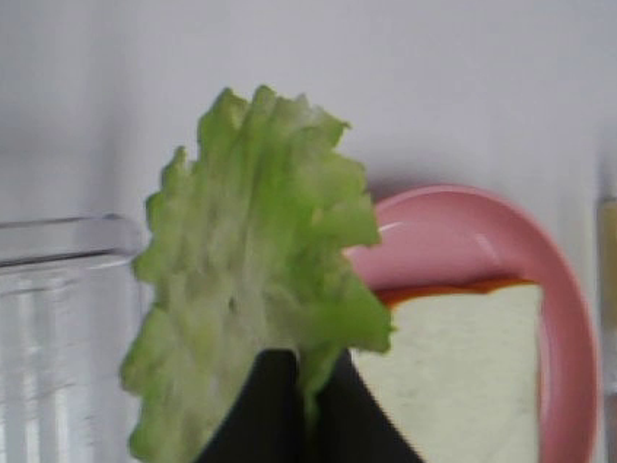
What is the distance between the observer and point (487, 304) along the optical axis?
0.356 metres

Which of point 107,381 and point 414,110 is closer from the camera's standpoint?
point 107,381

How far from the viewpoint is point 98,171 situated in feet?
0.916

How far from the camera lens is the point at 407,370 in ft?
1.081

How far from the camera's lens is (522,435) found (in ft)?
1.216

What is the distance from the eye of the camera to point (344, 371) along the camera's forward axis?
0.350 ft

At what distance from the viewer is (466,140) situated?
38.6cm

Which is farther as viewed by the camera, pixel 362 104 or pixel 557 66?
pixel 557 66

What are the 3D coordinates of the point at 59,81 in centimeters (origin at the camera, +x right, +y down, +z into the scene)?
(-9.5, -5.7, 27.1)

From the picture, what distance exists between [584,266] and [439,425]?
160 mm

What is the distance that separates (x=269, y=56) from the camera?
0.321 meters

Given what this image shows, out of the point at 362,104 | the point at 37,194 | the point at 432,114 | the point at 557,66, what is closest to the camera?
the point at 37,194

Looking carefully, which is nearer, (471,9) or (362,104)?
(362,104)

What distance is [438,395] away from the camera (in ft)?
1.112

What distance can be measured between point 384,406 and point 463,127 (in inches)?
6.09

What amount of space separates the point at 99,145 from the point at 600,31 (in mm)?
325

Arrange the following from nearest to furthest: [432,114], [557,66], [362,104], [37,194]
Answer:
[37,194] → [362,104] → [432,114] → [557,66]

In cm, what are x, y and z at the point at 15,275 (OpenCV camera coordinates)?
(-10.6, 1.6, 26.2)

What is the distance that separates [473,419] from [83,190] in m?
0.210

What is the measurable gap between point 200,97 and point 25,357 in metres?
0.124

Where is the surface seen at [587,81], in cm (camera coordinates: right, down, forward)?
(17.0, -9.2, 44.2)

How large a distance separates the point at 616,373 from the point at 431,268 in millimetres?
162

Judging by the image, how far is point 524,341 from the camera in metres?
0.370
